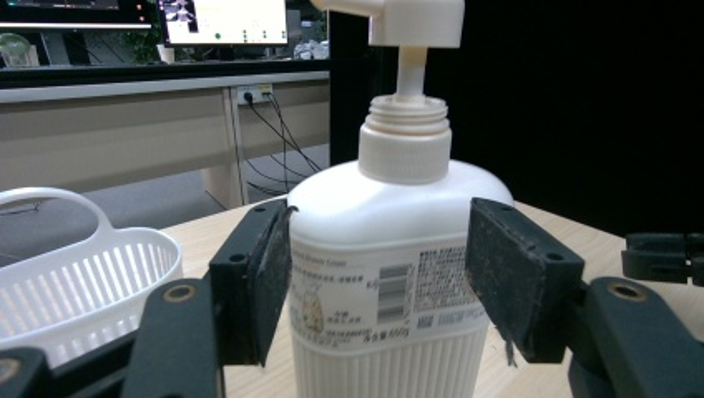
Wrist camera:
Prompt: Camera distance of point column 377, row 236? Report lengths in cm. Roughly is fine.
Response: 13 centimeters

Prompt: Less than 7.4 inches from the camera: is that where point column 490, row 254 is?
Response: Yes

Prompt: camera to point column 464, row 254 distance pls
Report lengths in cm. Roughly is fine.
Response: 12 centimeters

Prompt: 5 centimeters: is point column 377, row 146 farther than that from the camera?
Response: Yes

